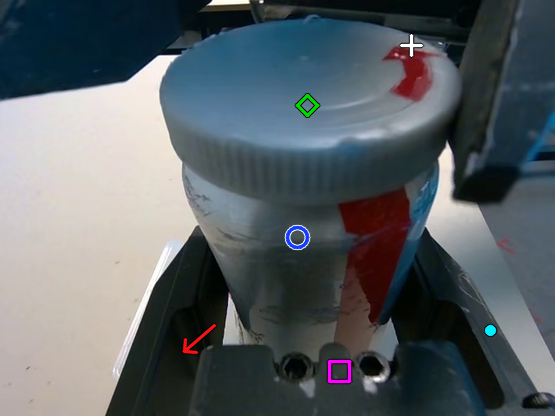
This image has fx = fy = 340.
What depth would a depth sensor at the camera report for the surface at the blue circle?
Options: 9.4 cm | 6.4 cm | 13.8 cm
6.4 cm
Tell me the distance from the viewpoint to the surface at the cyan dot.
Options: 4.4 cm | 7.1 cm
7.1 cm
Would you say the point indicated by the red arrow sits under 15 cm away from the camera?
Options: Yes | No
Yes
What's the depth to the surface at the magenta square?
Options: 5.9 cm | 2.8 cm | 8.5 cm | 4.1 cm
5.9 cm
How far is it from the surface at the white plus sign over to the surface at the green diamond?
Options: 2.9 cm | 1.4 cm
2.9 cm
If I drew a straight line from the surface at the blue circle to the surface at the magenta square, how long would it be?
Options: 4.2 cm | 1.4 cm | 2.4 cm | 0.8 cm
2.4 cm
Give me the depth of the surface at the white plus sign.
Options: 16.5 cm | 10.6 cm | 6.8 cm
6.8 cm
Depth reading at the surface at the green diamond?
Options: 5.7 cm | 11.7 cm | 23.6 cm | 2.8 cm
5.7 cm
